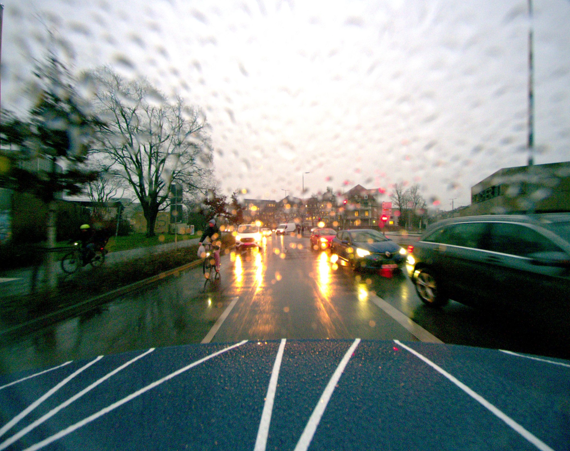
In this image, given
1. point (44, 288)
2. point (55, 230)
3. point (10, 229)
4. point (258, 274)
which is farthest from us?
point (55, 230)

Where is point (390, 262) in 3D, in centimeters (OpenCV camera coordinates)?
(332, 116, 688)

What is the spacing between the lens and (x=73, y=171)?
4960 mm

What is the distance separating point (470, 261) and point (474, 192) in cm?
4143

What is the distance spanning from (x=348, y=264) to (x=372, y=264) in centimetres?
121

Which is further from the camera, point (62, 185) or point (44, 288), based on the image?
point (44, 288)

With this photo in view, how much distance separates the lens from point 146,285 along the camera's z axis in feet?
21.4

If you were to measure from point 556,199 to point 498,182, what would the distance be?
15.5 feet

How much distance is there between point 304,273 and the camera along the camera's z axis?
26.3 feet

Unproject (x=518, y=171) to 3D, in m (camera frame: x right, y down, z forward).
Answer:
(24.69, -5.66, 23.41)

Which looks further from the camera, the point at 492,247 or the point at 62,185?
the point at 62,185

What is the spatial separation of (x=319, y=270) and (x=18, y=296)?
862 cm

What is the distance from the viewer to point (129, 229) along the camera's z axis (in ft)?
113

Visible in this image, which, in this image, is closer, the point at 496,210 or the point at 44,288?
the point at 44,288

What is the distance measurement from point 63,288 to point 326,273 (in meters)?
7.41

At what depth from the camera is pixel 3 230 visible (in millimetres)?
8444

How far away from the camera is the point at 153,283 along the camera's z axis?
691 centimetres

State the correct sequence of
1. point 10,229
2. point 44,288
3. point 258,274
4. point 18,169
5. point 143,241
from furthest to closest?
1. point 143,241
2. point 10,229
3. point 258,274
4. point 44,288
5. point 18,169

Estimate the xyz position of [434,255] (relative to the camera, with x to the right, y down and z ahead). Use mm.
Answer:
(2745, 546, 4026)

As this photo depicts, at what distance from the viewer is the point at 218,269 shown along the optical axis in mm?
7705

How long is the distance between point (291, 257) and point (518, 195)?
89.3 ft

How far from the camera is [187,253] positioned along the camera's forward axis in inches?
479

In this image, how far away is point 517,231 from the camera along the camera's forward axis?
2809 millimetres
